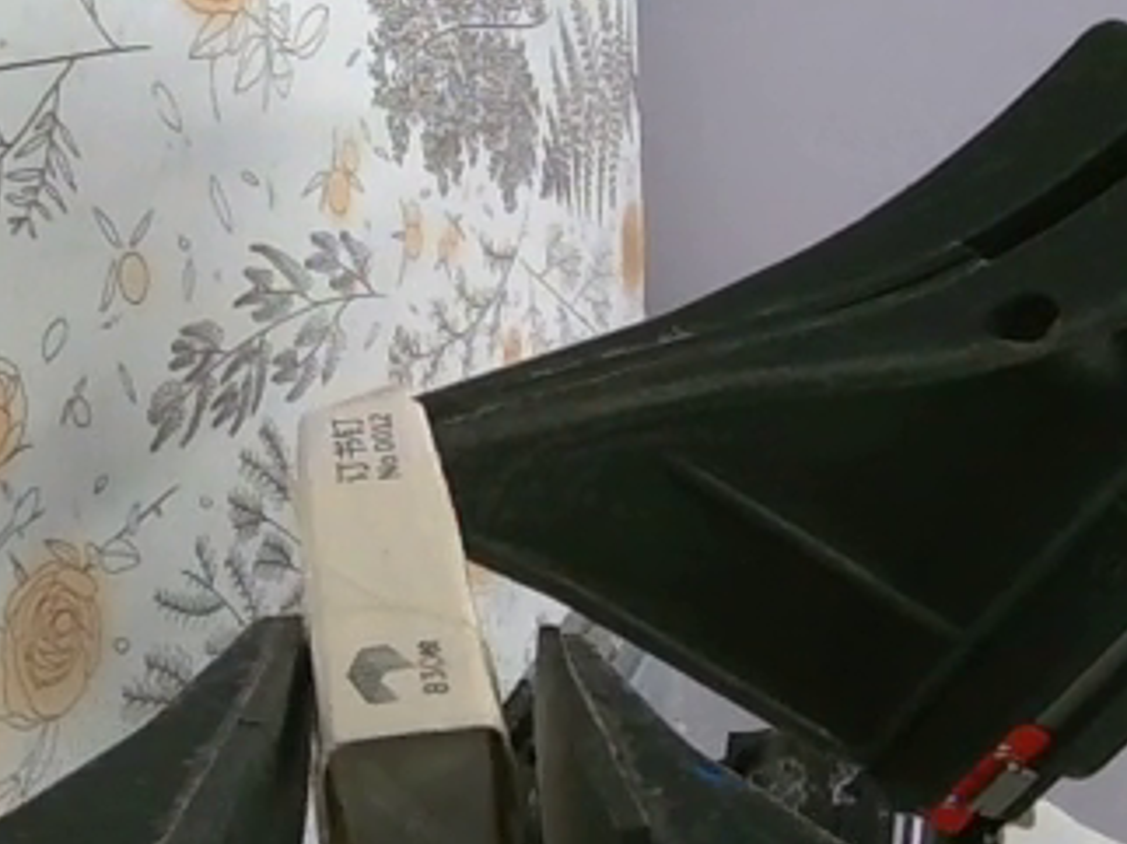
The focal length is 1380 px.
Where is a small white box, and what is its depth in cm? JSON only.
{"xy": [393, 590], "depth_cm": 13.6}
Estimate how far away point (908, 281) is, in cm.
17.7
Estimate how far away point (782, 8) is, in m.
0.609
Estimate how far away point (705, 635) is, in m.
0.181
